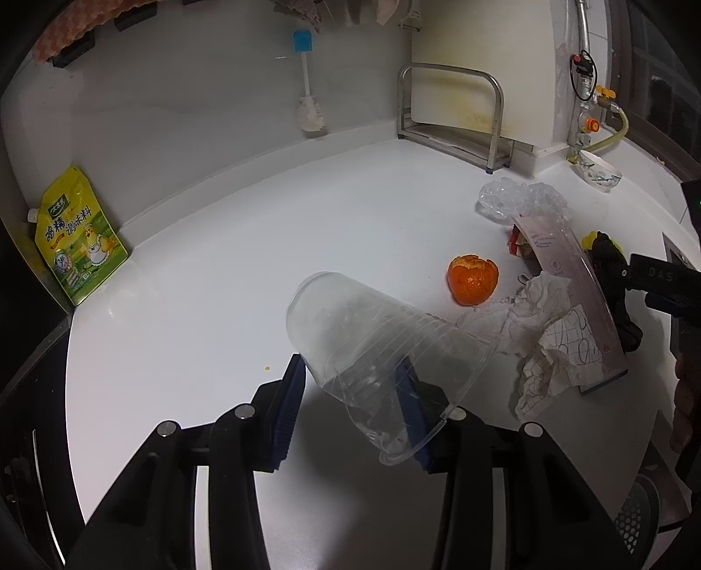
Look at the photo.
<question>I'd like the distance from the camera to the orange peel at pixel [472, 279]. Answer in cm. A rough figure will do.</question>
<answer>Looks like 18 centimeters.</answer>
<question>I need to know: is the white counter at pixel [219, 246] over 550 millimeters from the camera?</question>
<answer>no</answer>
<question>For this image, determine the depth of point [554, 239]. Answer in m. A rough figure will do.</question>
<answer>0.19 meters.</answer>
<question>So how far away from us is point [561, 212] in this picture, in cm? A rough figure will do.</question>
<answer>23 centimeters, roughly.</answer>
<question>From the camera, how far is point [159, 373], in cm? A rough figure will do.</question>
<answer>Roughly 17 centimeters from the viewpoint.</answer>
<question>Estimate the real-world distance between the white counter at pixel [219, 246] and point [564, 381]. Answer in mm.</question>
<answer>Just about 333 millimeters.</answer>
